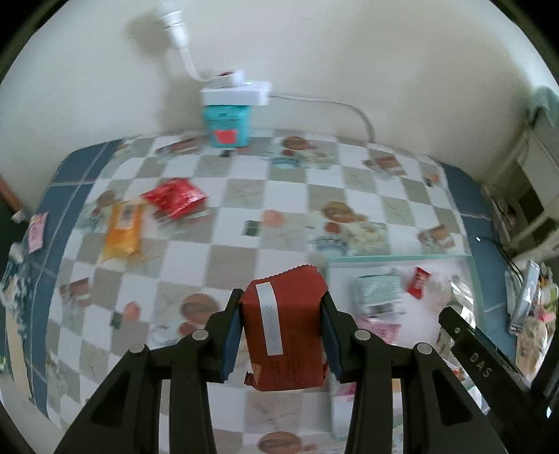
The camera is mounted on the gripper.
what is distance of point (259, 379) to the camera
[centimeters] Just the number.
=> 9.6
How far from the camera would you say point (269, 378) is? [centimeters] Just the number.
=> 9.6
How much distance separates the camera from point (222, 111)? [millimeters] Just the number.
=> 302
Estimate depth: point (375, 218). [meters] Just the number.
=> 0.317
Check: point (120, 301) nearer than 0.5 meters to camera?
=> yes
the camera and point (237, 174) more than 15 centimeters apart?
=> yes
